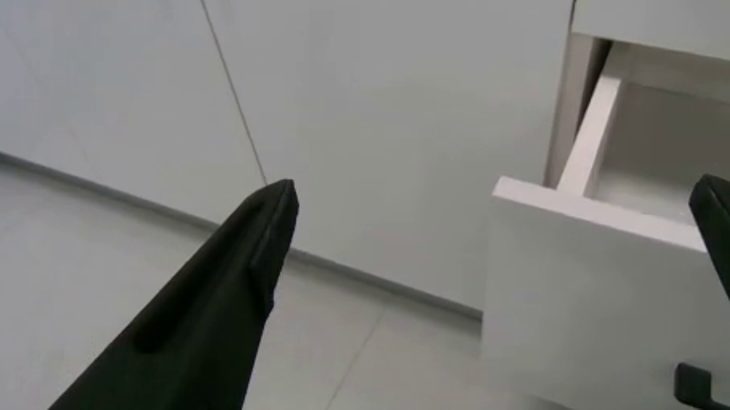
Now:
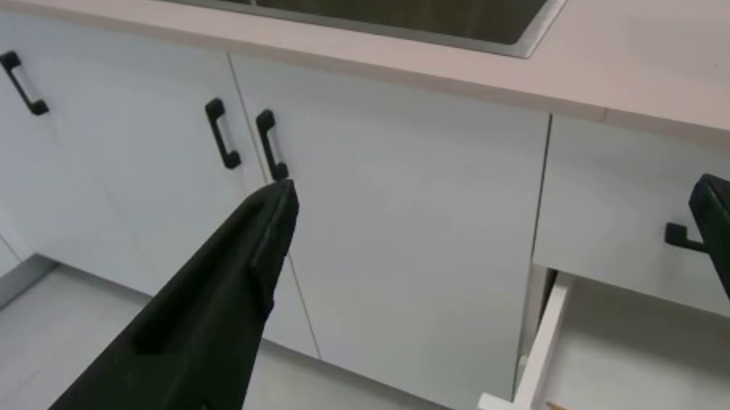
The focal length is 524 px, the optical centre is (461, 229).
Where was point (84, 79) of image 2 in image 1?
out of view
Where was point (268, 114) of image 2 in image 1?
out of view
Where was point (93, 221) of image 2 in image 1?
[2, 71]
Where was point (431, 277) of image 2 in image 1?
[423, 87]
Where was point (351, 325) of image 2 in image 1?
[322, 189]
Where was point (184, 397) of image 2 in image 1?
on the gripper
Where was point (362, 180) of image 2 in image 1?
out of view
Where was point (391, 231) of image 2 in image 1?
[366, 11]
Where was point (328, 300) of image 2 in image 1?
[291, 150]
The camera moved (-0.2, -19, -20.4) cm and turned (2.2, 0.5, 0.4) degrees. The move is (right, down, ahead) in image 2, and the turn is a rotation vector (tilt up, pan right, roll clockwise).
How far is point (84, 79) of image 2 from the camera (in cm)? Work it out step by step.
Match in image 1: out of view, so can't triangulate
Depth: about 74.2 cm
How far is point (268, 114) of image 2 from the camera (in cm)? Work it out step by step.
Match in image 1: out of view, so can't triangulate
Depth: about 64.2 cm
